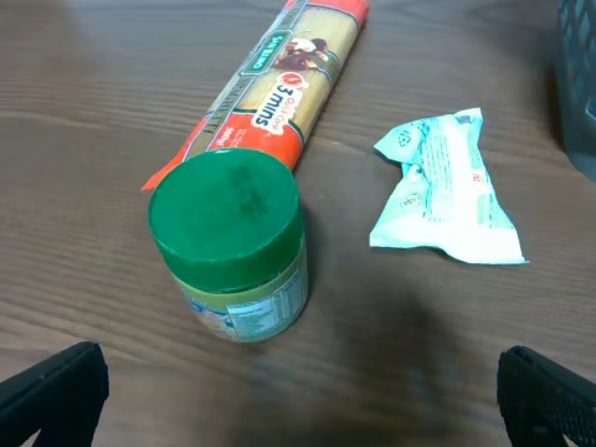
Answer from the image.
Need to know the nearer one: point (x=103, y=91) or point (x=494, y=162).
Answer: point (x=494, y=162)
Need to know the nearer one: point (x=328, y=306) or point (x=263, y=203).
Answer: point (x=263, y=203)
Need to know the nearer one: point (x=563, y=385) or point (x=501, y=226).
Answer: point (x=563, y=385)
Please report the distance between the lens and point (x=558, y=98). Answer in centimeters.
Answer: 33.4 centimetres
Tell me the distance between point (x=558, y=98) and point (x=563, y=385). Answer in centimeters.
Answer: 34.1 centimetres
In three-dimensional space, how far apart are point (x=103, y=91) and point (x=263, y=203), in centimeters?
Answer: 29.7 centimetres
